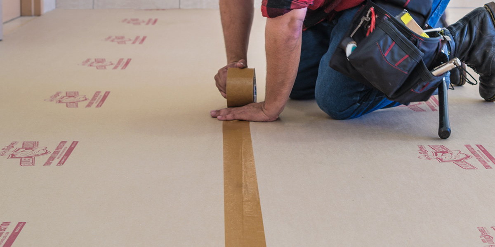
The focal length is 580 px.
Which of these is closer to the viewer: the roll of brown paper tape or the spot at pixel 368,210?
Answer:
The spot at pixel 368,210
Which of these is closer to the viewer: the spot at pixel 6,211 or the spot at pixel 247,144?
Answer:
The spot at pixel 6,211
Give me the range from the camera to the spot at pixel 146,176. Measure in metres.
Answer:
1.37 m
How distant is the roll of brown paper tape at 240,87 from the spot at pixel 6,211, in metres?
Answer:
0.68 m
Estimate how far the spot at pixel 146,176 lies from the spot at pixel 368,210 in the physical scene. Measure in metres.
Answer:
0.52 m
